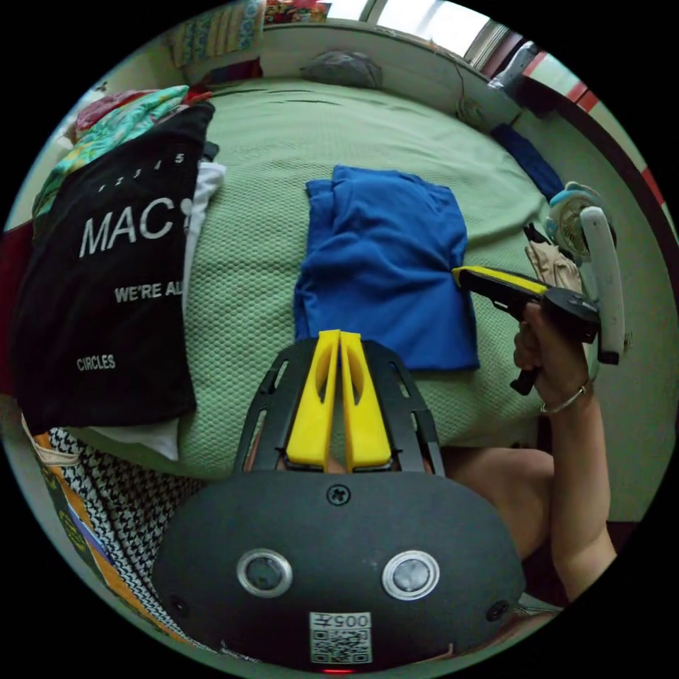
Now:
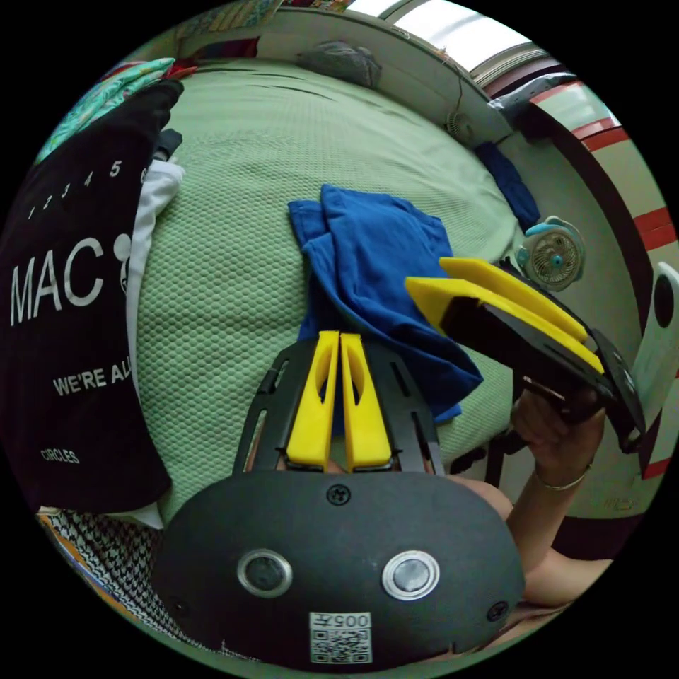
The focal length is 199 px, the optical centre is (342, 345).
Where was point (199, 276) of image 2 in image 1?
[242, 235]
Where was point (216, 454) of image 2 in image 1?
[242, 378]
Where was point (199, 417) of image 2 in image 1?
[232, 342]
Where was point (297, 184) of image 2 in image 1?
[316, 170]
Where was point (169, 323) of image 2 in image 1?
[217, 268]
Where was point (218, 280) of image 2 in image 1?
[256, 237]
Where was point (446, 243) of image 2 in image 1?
[455, 206]
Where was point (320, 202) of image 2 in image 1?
[331, 179]
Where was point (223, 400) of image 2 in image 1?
[254, 326]
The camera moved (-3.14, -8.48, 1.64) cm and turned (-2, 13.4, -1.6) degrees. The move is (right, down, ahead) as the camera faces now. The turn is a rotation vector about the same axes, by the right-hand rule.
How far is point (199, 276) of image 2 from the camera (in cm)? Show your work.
Same point in image 1: (242, 235)
Lens distortion: too large to triangulate
Depth ≈ 15.8 cm
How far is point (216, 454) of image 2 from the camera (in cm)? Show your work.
Same point in image 1: (242, 378)
Lens distortion: too large to triangulate
Depth ≈ 16.0 cm
